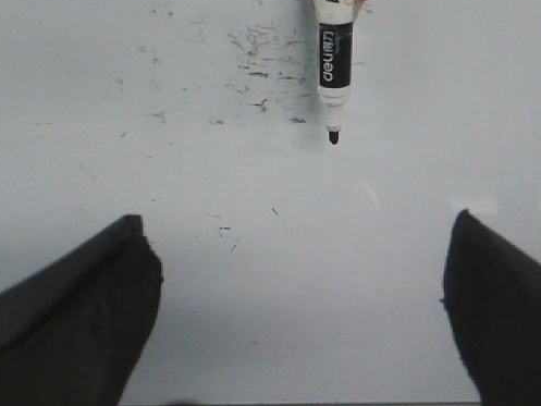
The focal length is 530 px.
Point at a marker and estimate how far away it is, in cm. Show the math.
Location: (339, 38)
Edge pixels: (318, 20), (353, 20)
Size in the image = 353 − 318 = 35 px
Physical size ≈ 1.4 cm
Distance = focal length × physical size / size in the image = 530 × 1.4 / 35 = 21.2 cm
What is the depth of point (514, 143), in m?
0.274
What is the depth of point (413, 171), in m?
0.280
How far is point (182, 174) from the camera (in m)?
0.278
